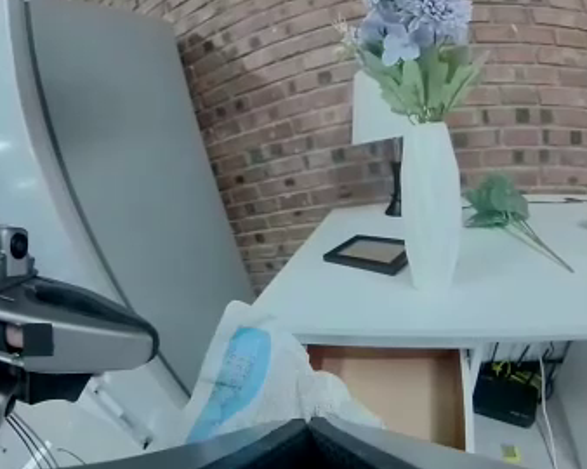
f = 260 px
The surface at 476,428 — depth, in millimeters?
The depth is 634 mm.
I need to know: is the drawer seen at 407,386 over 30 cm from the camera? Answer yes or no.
yes
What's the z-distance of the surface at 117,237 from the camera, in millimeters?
Looks like 549 mm.
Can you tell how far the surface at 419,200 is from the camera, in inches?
Approximately 11.3 in.
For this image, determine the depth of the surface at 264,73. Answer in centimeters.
Roughly 80.0 cm from the viewpoint.
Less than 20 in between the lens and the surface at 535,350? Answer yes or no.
no
